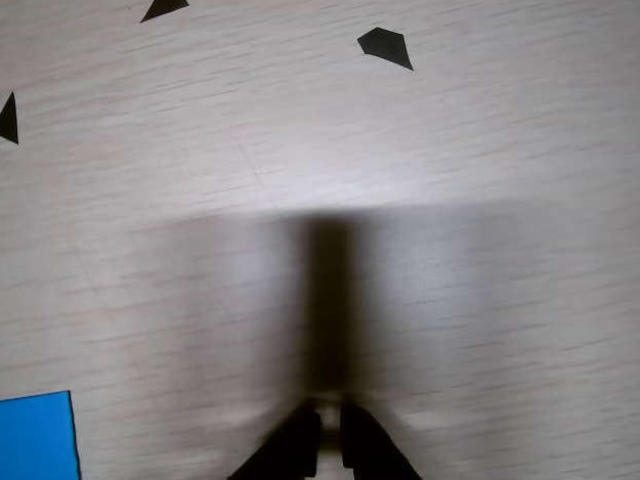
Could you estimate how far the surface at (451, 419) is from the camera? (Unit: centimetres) Roughly 24.9 cm
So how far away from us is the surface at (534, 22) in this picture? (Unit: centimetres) Roughly 25.7 cm
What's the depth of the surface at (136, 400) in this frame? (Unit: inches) Roughly 9.9 in
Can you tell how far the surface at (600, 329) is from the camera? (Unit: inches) Roughly 9.8 in
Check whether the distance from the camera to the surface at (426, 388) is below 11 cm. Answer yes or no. No
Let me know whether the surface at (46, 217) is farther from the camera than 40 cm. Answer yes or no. No
